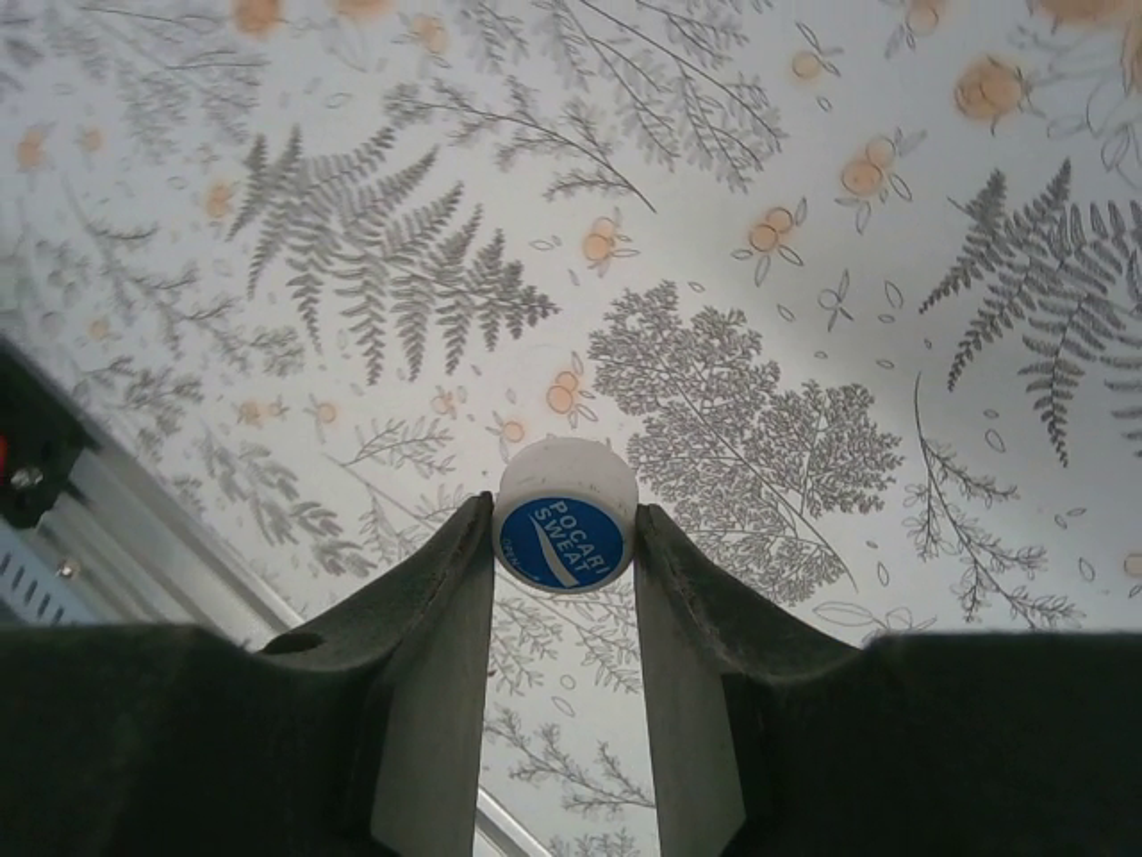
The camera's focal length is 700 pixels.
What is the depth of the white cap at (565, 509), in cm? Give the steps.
True size ≈ 3.1 cm
Edges: (558, 593), (572, 439)
Apparent size = √((572 − 558)² + (593 − 439)²) = 155 px
Distance from the camera = focal length × true size ÷ apparent size = 700 × 3.1 ÷ 155 = 14.0 cm
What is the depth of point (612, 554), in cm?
13.7
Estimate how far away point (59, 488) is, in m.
0.36
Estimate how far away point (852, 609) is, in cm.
25.5
